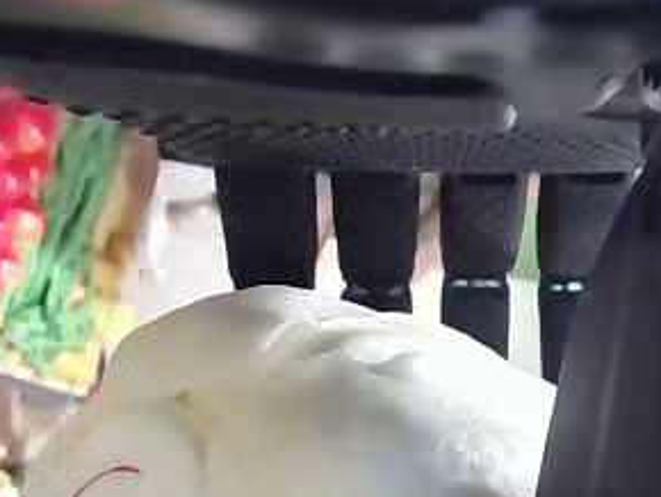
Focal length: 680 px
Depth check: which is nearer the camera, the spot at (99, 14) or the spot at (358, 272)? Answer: spot at (99, 14)
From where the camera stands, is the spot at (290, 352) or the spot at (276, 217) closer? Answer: spot at (290, 352)
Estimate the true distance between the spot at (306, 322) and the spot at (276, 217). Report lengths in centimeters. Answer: 4.9
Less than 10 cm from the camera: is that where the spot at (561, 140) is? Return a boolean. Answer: True
